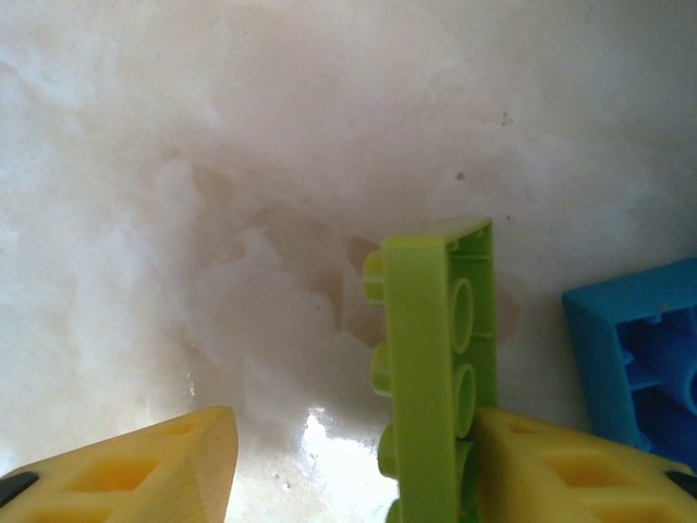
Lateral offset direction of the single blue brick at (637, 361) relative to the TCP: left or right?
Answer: right
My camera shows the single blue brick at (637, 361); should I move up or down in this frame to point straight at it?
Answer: up
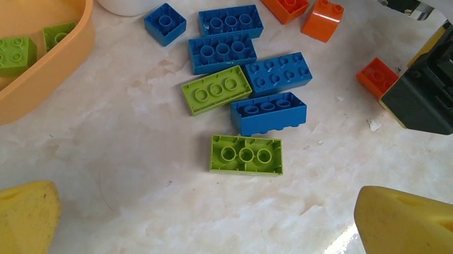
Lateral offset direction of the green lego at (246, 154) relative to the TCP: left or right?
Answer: right
